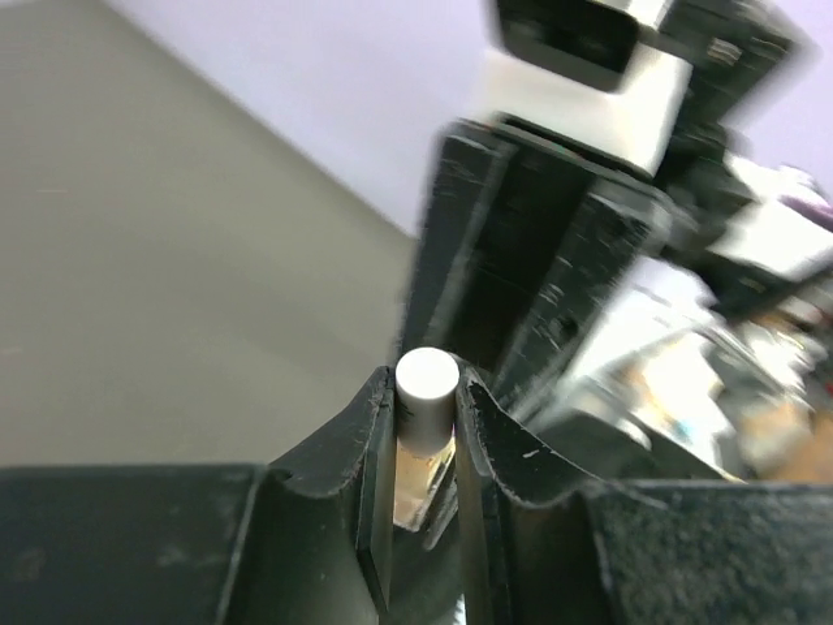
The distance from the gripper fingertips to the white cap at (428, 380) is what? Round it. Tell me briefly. From the fingertips, the distance to the white cap at (428, 380) comes to 2 centimetres.
